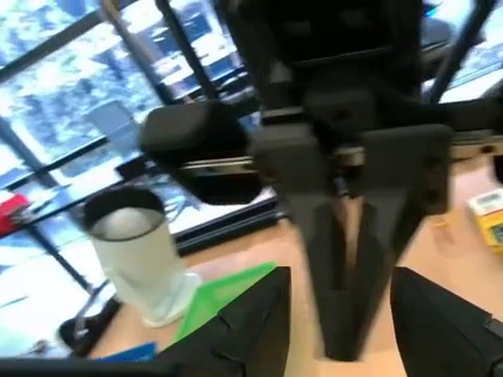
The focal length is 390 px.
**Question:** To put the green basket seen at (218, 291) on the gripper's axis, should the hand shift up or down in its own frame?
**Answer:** Down.

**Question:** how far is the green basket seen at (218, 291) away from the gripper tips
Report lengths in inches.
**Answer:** Roughly 15.7 in.

